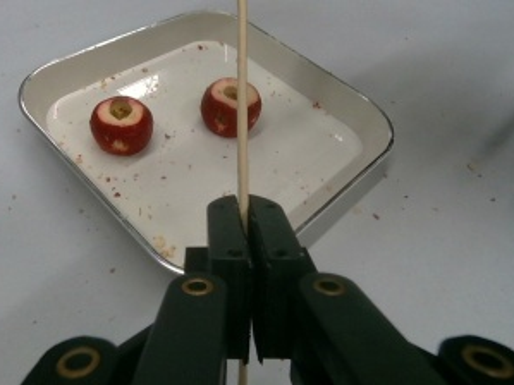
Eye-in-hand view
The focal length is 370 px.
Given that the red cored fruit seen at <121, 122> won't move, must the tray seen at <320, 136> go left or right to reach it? left
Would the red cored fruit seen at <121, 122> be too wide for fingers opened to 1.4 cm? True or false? true
